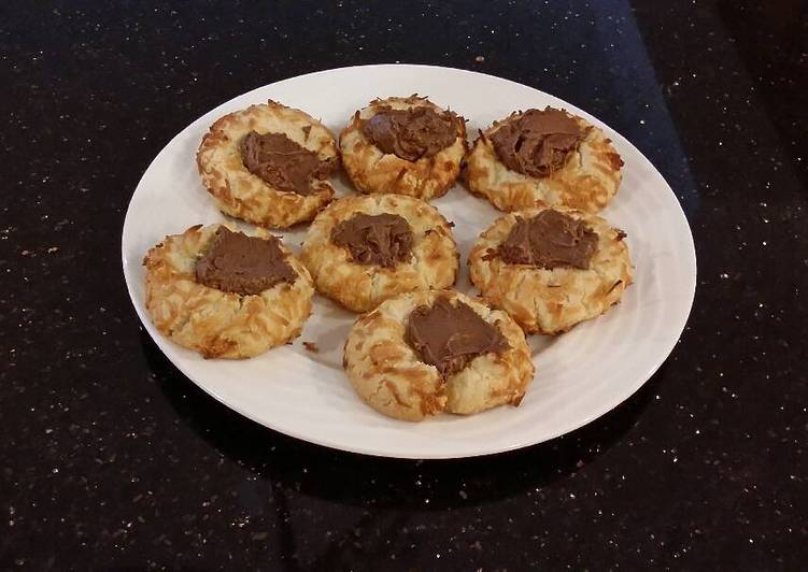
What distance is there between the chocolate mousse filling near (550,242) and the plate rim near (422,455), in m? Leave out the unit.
0.131
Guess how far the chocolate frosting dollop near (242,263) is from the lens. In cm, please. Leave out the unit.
58.4
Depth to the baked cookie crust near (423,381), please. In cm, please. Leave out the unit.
54.9
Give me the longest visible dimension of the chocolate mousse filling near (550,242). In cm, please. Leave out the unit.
4.7
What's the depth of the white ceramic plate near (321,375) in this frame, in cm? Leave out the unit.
57.6
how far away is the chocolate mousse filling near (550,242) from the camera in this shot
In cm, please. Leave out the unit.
60.8
